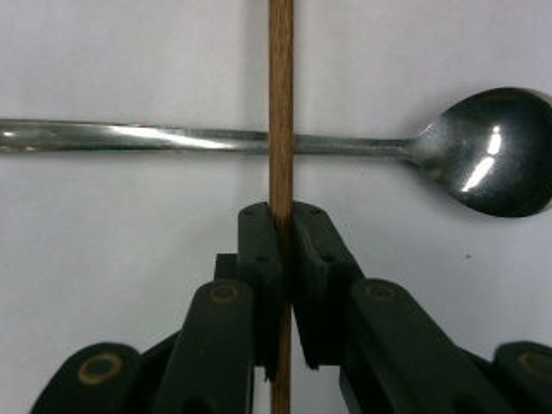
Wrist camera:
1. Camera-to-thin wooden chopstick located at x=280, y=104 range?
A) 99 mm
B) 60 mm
A
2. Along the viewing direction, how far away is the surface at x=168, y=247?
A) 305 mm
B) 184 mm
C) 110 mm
C
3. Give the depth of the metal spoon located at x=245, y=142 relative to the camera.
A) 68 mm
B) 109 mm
B
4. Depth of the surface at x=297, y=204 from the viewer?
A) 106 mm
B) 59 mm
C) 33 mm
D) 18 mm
A
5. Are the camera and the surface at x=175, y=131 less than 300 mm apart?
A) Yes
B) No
A
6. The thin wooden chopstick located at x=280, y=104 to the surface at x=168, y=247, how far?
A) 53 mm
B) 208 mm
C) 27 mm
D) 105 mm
A
